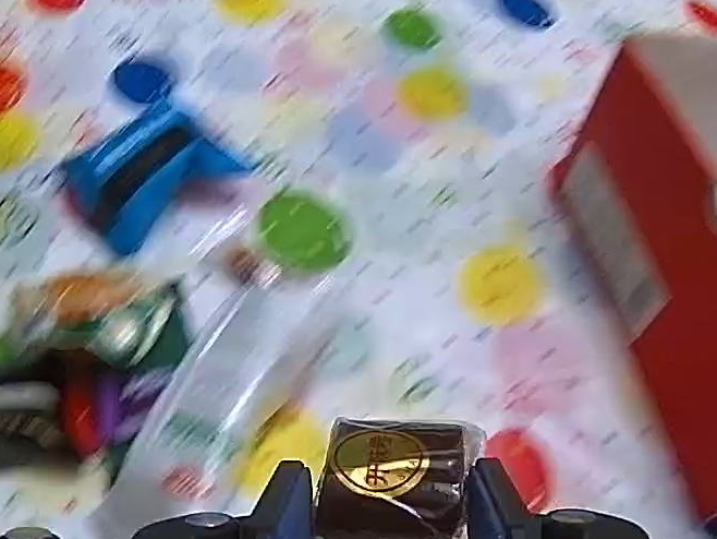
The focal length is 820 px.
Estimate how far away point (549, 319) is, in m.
0.391
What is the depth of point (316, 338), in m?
0.311
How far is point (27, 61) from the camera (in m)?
0.433
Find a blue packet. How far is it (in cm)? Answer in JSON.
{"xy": [121, 181], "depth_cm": 35.3}
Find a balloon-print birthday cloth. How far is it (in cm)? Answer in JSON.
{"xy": [399, 72], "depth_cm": 48.2}
